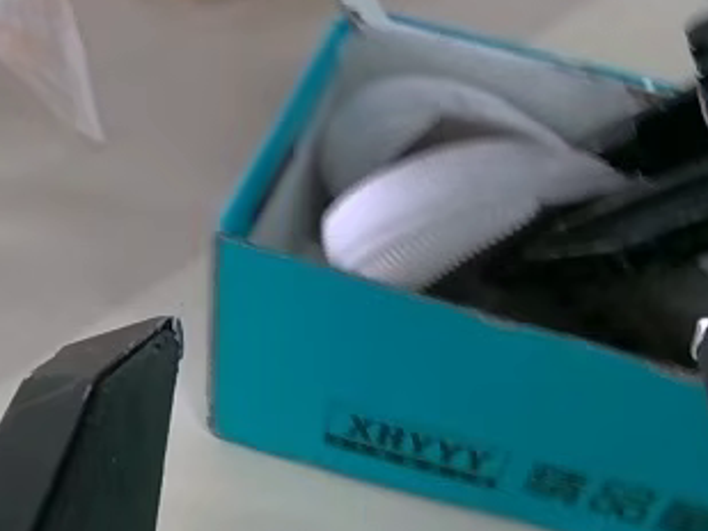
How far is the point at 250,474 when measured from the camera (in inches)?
10.11

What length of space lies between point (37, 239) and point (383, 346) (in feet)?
0.52

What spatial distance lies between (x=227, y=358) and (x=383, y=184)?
0.203 ft

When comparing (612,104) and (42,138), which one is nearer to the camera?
(612,104)

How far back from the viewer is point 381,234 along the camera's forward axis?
0.756 feet

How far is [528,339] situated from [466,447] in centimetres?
4.6

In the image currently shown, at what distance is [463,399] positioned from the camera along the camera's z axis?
0.23 meters

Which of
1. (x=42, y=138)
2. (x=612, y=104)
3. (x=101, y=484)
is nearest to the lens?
(x=101, y=484)

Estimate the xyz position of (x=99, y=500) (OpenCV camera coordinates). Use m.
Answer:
(-0.021, 0.019, 0.073)

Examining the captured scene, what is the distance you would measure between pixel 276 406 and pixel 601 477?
0.292 feet

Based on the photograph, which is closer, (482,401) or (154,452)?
(154,452)

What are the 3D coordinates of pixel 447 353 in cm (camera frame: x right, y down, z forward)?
(2.3, 2.1, 21.8)

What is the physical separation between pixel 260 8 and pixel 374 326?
0.28 meters

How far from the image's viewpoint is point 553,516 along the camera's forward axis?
24.7 cm

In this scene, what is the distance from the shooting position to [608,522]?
243 millimetres

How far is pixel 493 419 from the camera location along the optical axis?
0.23 metres

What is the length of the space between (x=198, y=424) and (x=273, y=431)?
27 mm

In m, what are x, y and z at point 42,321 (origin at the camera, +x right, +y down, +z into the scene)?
(-0.102, 0.018, 0.294)

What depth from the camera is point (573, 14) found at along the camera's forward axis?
0.50 m

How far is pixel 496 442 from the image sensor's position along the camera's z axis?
0.23 metres

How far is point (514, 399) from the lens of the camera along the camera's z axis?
221 mm

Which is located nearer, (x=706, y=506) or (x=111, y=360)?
(x=111, y=360)

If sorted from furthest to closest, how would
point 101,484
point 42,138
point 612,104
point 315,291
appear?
point 42,138, point 612,104, point 315,291, point 101,484
